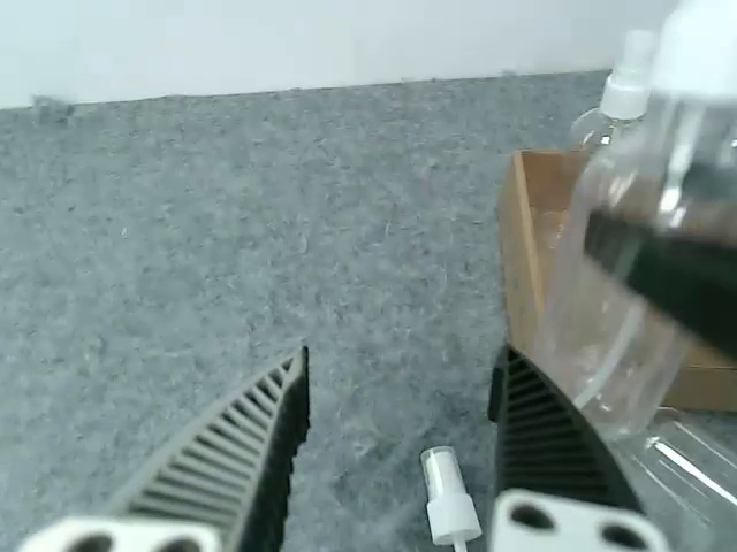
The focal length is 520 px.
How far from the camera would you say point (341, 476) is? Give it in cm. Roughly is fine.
About 26 cm.

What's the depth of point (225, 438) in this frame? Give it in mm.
That's 93 mm.

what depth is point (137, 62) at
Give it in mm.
I'd estimate 433 mm.

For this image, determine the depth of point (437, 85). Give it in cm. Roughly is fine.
47 cm, roughly.

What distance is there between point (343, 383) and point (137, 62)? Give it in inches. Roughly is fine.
Somewhere around 13 in.

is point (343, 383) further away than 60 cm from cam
No

